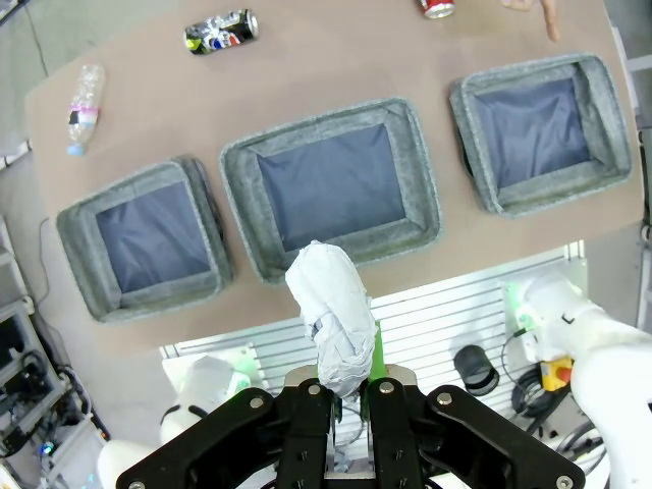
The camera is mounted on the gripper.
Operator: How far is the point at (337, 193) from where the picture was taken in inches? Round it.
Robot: 23 inches.
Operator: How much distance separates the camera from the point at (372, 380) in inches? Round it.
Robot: 4 inches.
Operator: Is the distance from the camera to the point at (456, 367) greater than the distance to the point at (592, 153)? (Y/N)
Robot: Y.
